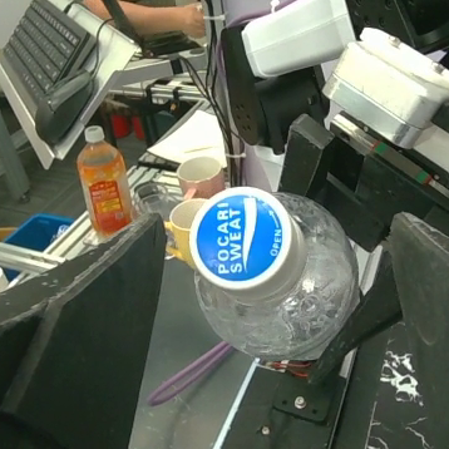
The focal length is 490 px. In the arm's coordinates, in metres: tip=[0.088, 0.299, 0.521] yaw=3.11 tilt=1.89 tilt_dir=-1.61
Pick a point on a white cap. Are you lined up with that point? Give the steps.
White cap: at (247, 245)
Going straight down, the gripper lands at: (279, 315)
Error right in the picture ≈ -0.006 m
Error up in the picture ≈ -0.018 m (as if seen from straight overhead; perspective puts the point's pixel above the landing spot)
Picture right, in the arm's axes = (cos(yaw), sin(yaw)) = (cos(3.11), sin(3.11)) = (-1.000, 0.032)
Picture up, in the arm's axes = (-sin(yaw), cos(yaw)) = (-0.032, -1.000)
Move = error right * picture right + error up * picture up = -0.006 * (-1.000, 0.032) + (-0.018) * (-0.032, -1.000) = (0.007, 0.018) m
Target = tip + move = (0.088, 0.299) + (0.007, 0.018) = (0.095, 0.317) m
Distance to move = sqrt(0.007^2 + 0.018^2) = 0.019 m
Lined up (within 0.02 m)? 0.019 < 0.02, so yes
